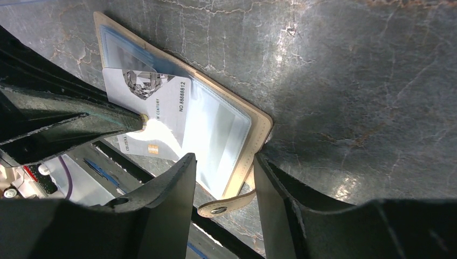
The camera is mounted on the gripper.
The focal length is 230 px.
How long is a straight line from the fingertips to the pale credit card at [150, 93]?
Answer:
approximately 66 mm
